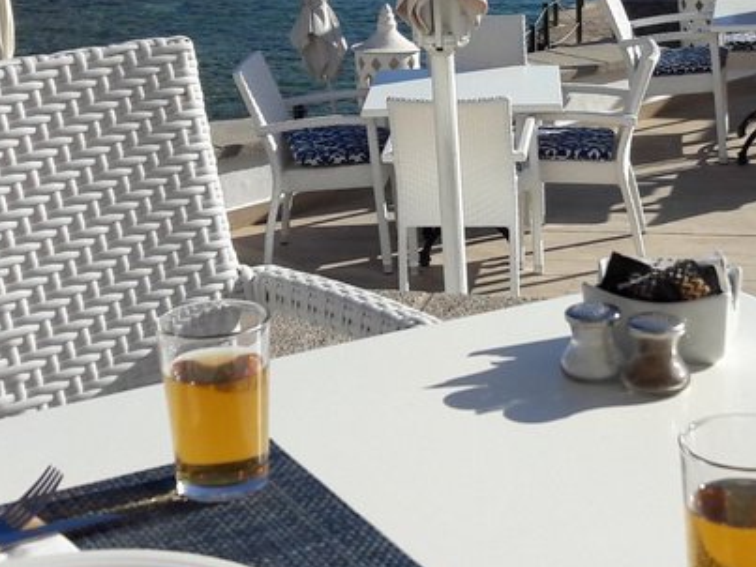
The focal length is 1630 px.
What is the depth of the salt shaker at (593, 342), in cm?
166.2
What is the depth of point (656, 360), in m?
1.621
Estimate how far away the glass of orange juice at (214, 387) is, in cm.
142.5
